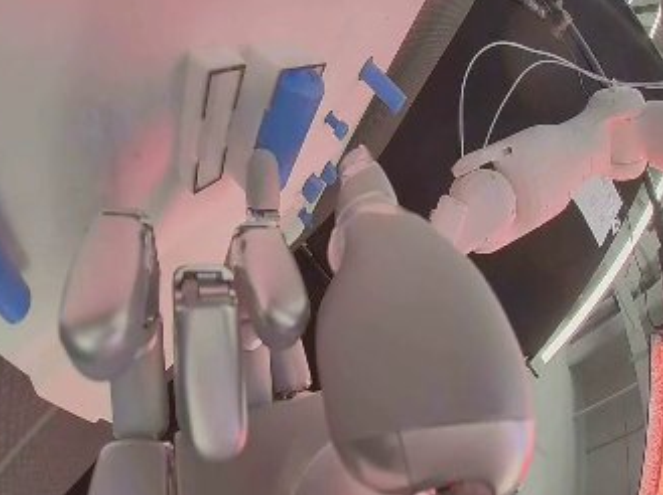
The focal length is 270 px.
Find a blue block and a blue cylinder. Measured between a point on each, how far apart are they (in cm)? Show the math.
Blue block: at (383, 87), depth ≈ 21.0 cm
Blue cylinder: at (299, 95), depth ≈ 11.8 cm
Offset across the image ≈ 8.0 cm
Depth offset = 21.0 − 11.8 = 9.2 cm
Total distance = √(offset across the image² + depth offset²) = √(8.0² + 9.2²) = 12.2 cm
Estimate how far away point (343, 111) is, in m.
0.26
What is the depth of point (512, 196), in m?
0.29
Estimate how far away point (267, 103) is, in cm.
11.8
